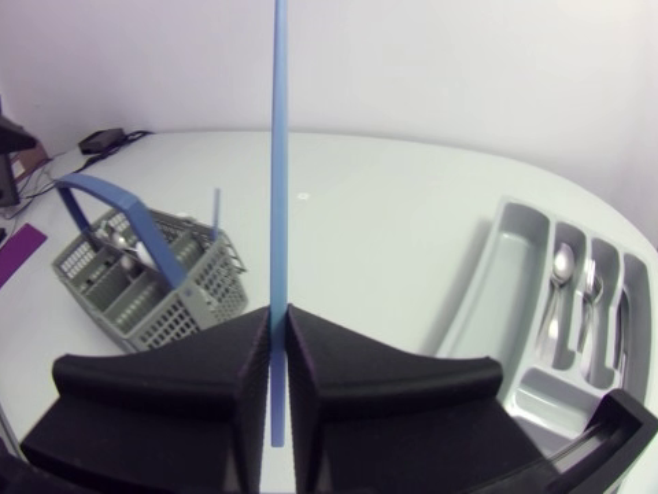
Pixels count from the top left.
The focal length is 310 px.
Looking through the camera, the point at x=263, y=99 is about 74.0 cm away.
Relative to the camera, the point at x=461, y=316 sits at a depth of 28.9 cm.
Between the point at x=470, y=93 and the point at x=156, y=34, the one lying at greater depth is the point at x=156, y=34.
In terms of distance to the camera, between the point at x=372, y=247 and the point at x=379, y=128 the larger belongs to the point at x=379, y=128.
The point at x=281, y=456 is at a depth of 24.5 cm.
Straight-line distance, the point at x=263, y=99 to the point at x=281, y=456: 77.7 cm.
